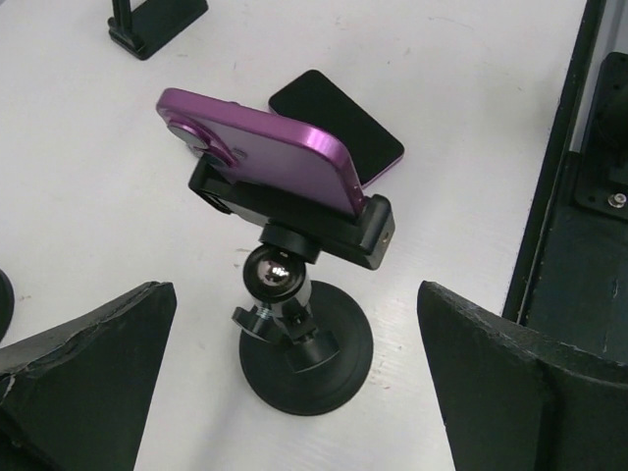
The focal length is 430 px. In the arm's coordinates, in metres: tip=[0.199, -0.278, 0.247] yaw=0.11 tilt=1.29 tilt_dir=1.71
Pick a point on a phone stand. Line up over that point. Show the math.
Phone stand: pixel (307, 334)
Spot straight below the gripper: (305, 338)
Offset right in the image ≈ 0.001 m
Offset up in the image ≈ 0.003 m
Image right, in the arm's axes = (cos(yaw), sin(yaw)) = (cos(0.11), sin(0.11)) = (0.994, 0.110)
Image up, in the arm's axes = (-sin(yaw), cos(yaw)) = (-0.110, 0.994)
Move = offset right · image right + offset up · image up = 0.001 · (0.994, 0.110) + 0.003 · (-0.110, 0.994) = (0.001, 0.003) m
Goal = tip + move = (0.199, -0.278) + (0.001, 0.003) = (0.200, -0.275) m
Distance to move = √(0.001² + 0.003²) = 0.003 m
Lined up to begin with (within 0.02 m)? 0.003 < 0.02, so yes
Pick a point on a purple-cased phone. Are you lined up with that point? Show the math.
Purple-cased phone: pixel (269, 151)
Spot straight below the gripper: (305, 338)
Offset right in the image ≈ -0.005 m
Offset up in the image ≈ 0.038 m
Image right, in the arm's axes = (cos(yaw), sin(yaw)) = (cos(0.11), sin(0.11)) = (0.994, 0.110)
Image up, in the arm's axes = (-sin(yaw), cos(yaw)) = (-0.110, 0.994)
Move = offset right · image right + offset up · image up = -0.005 · (0.994, 0.110) + 0.038 · (-0.110, 0.994) = (-0.009, 0.037) m
Goal = tip + move = (0.199, -0.278) + (-0.009, 0.037) = (0.190, -0.241) m
Distance to move = √((-0.009)² + 0.037²) = 0.038 m
Lined up (within 0.02 m)? 0.038 ≥ 0.02, so no
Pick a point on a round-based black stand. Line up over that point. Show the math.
Round-based black stand: pixel (307, 392)
Spot straight below the gripper: (305, 338)
Offset right in the image ≈ -0.006 m
Offset up in the image ≈ -0.017 m
Image right, in the arm's axes = (cos(yaw), sin(yaw)) = (cos(0.11), sin(0.11)) = (0.994, 0.110)
Image up, in the arm's axes = (-sin(yaw), cos(yaw)) = (-0.110, 0.994)
Move = offset right · image right + offset up · image up = -0.006 · (0.994, 0.110) + (-0.017) · (-0.110, 0.994) = (-0.004, -0.018) m
Goal = tip + move = (0.199, -0.278) + (-0.004, -0.018) = (0.195, -0.296) m
Distance to move = √((-0.004)² + (-0.018)²) = 0.018 m
Lined up to begin with (within 0.02 m)? 0.018 < 0.02, so yes
